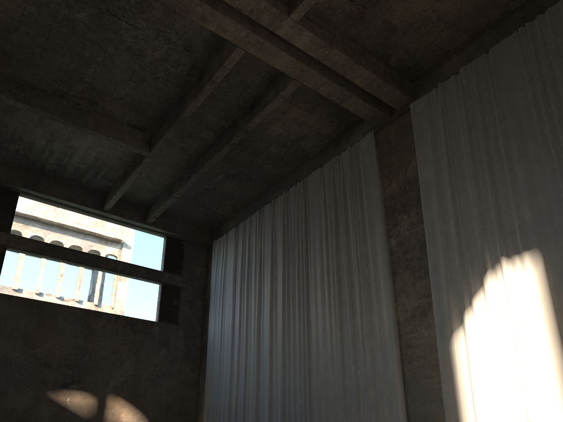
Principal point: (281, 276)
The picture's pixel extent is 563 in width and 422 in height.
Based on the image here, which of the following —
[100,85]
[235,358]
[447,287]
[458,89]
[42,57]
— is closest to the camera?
[447,287]

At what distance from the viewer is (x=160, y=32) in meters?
9.78

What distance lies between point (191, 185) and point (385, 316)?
23.6 feet

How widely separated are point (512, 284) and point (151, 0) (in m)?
8.28

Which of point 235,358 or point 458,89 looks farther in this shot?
point 235,358

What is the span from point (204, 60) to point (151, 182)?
209 inches

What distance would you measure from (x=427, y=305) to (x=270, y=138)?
20.9ft

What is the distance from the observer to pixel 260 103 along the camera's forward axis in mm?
11289

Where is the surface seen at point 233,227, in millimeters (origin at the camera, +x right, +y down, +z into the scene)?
(-1629, -1683, 16554)

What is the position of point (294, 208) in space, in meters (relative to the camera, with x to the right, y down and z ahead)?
(0.37, -1.89, 13.44)

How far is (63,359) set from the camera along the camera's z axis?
13.7m

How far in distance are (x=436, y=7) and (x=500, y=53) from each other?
149 cm

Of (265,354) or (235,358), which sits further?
(235,358)

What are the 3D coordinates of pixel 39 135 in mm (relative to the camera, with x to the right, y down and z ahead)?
(-6421, -3722, 12810)

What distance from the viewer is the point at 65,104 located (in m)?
11.6

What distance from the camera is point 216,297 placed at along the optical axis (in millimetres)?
16058

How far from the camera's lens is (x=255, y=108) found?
450 inches

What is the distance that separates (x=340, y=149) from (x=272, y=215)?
2.91 m

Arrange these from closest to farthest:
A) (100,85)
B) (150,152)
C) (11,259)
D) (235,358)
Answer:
(100,85), (150,152), (235,358), (11,259)

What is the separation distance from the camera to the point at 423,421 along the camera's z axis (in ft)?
28.9

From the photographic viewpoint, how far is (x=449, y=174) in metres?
9.36

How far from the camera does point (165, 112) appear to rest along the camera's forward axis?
39.3ft

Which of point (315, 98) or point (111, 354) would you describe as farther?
point (111, 354)
